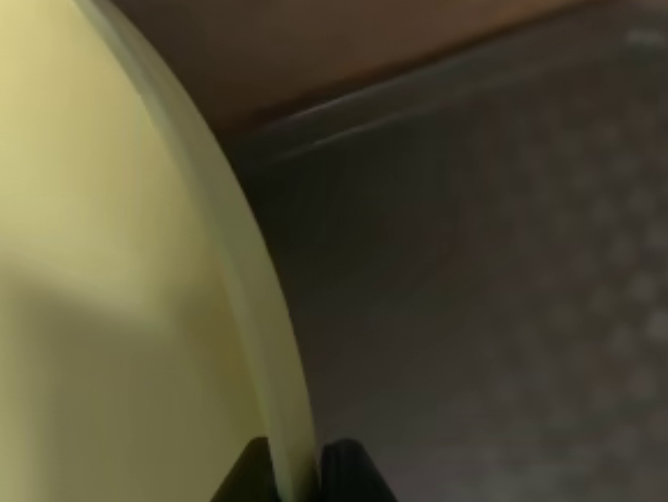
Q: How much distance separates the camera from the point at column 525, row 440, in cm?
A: 31.0 centimeters
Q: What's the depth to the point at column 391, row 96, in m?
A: 0.351 meters
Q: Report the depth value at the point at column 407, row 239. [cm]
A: 33.4 centimeters
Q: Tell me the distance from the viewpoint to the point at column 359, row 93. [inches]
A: 13.9 inches
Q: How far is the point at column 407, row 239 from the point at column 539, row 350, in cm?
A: 7.2 centimeters
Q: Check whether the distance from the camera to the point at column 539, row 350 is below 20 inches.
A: yep
